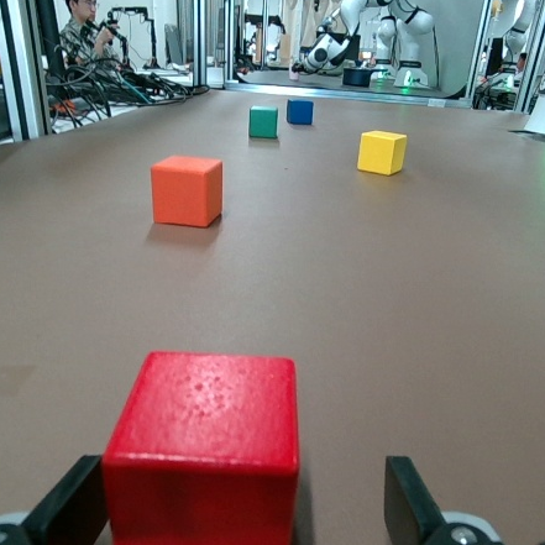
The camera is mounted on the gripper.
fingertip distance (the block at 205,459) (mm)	47
